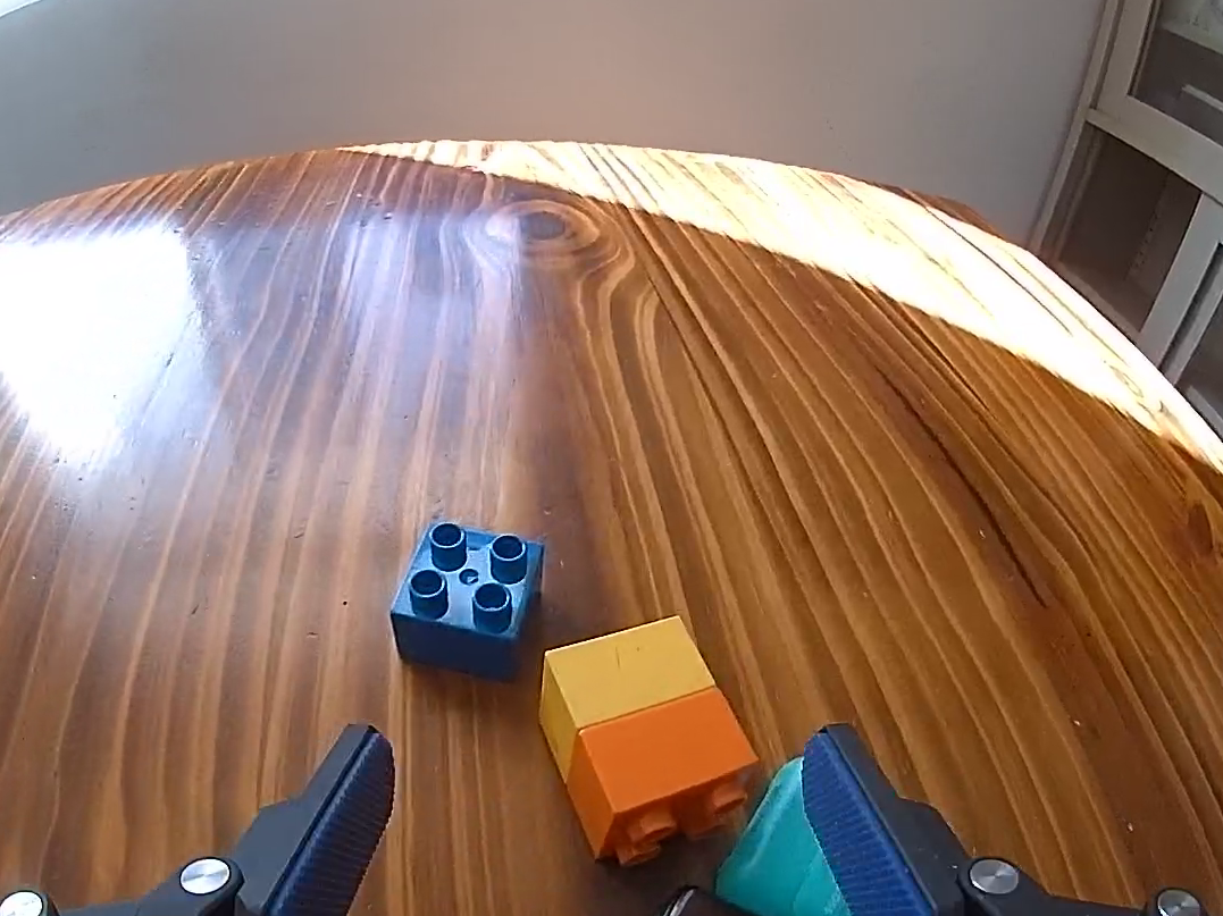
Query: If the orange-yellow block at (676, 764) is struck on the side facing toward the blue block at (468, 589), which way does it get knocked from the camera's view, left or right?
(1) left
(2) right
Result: 2
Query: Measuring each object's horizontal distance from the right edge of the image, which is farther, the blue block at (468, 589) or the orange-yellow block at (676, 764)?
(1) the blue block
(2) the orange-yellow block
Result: 1
